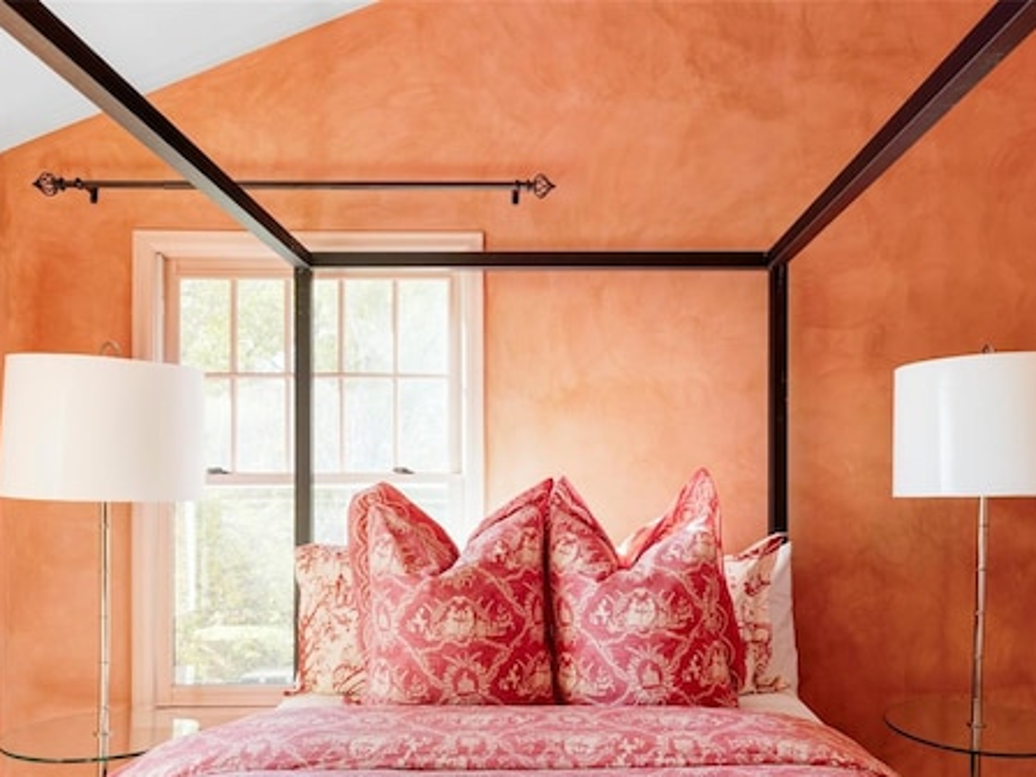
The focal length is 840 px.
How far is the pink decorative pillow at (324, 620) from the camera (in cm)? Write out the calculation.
Opposite edges: (329, 544), (328, 695)
Actual size ≈ 38.3 cm
Apparent size = √((329 − 328)² + (695 − 544)²) = 151 px
Depth = focal length × actual size ÷ apparent size = 840 × 38.3 ÷ 151 = 213.1 cm
